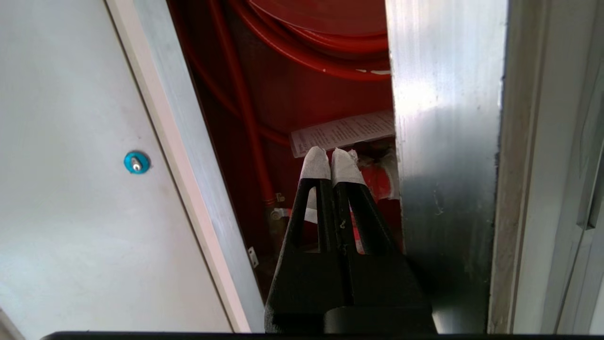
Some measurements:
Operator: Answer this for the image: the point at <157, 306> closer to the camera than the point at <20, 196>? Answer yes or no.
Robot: No.
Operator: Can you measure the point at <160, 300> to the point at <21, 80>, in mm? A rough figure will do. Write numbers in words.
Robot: Five hundred thirty-five millimetres.
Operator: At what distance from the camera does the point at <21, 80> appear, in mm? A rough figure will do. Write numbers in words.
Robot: Five hundred forty-four millimetres.
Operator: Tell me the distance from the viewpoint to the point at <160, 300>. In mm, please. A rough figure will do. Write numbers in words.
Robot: Seven hundred forty-three millimetres.
